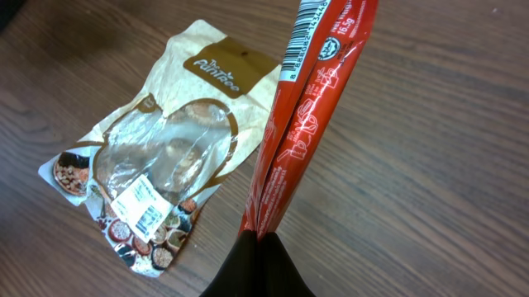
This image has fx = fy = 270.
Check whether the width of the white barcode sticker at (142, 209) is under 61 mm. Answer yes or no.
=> Yes
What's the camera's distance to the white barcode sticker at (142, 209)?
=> About 224 mm
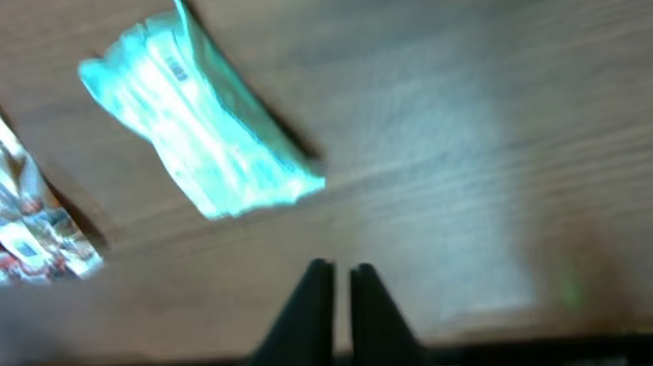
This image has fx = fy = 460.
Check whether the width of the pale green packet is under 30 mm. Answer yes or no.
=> No
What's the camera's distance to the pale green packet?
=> About 234 mm
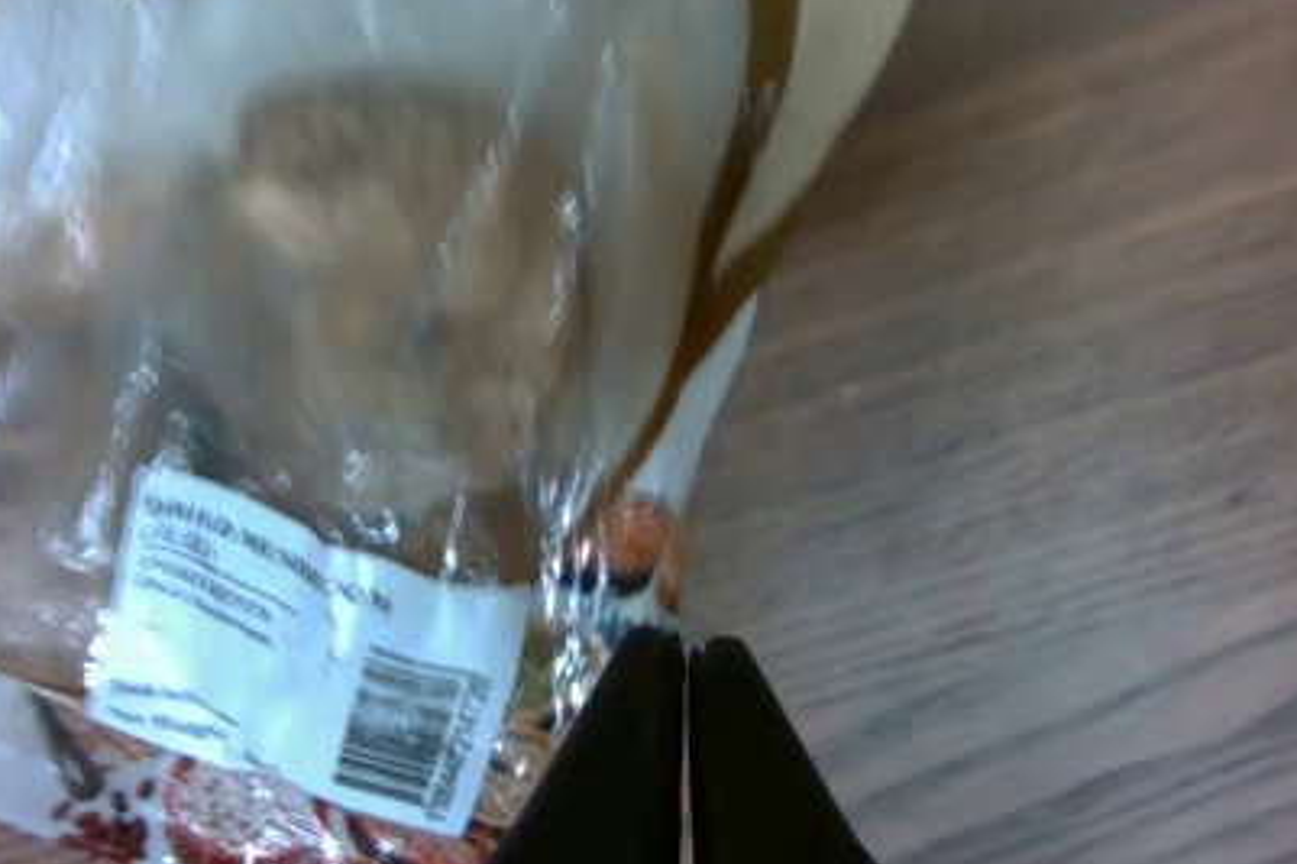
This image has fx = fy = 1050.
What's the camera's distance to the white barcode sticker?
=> About 136 mm
